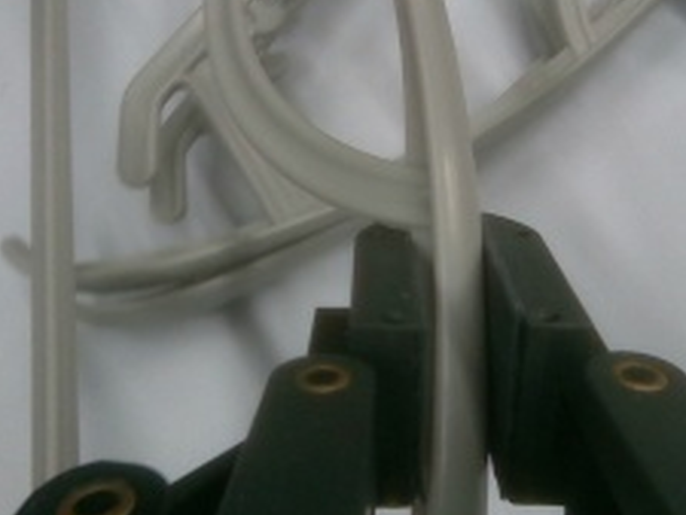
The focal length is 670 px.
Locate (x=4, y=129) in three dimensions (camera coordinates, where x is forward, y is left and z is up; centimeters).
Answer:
(22.5, 11.3, 4.3)

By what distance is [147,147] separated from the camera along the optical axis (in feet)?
0.577

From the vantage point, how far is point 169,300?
18.5 cm

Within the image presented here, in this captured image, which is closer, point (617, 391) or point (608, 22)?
point (617, 391)

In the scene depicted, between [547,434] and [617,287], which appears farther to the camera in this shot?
[617,287]

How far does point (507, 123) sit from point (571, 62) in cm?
2.8

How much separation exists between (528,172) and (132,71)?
0.138 m

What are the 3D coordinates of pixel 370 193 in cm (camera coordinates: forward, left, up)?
(10.2, -0.4, 1.0)

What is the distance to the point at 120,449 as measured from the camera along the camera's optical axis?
0.625ft

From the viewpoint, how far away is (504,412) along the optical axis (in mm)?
79

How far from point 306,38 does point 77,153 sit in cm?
8.5

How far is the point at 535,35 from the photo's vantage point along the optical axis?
222 millimetres

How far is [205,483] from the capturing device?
6.6 centimetres

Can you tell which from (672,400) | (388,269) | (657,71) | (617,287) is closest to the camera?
(672,400)

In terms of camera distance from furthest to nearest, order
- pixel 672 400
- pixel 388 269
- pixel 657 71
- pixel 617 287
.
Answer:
1. pixel 657 71
2. pixel 617 287
3. pixel 388 269
4. pixel 672 400

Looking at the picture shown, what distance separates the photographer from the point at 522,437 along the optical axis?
0.253ft

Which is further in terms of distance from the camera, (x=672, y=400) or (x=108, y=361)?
(x=108, y=361)

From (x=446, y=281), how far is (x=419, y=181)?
0.017 m

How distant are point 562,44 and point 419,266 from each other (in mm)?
146

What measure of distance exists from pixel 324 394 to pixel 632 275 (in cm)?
15.4

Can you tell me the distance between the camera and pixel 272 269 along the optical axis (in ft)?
0.664

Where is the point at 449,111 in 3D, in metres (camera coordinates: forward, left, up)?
(0.099, -0.016, 0.022)

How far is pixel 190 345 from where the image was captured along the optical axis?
0.198 m
